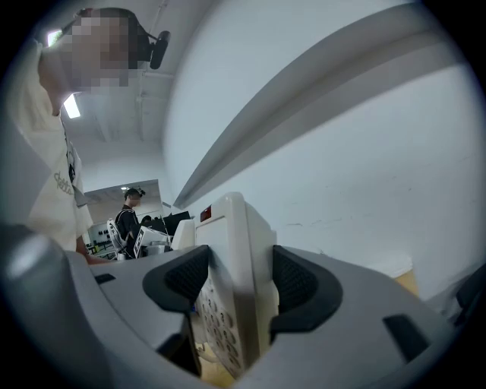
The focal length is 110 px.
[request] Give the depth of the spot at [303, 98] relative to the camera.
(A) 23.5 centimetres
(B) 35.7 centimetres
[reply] (B) 35.7 centimetres
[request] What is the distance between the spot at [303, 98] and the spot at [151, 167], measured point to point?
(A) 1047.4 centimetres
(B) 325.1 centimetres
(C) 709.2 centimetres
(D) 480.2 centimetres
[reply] (B) 325.1 centimetres
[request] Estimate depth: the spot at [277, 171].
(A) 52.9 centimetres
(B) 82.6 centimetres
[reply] (A) 52.9 centimetres
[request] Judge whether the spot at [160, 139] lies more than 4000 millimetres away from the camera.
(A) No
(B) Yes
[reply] (A) No
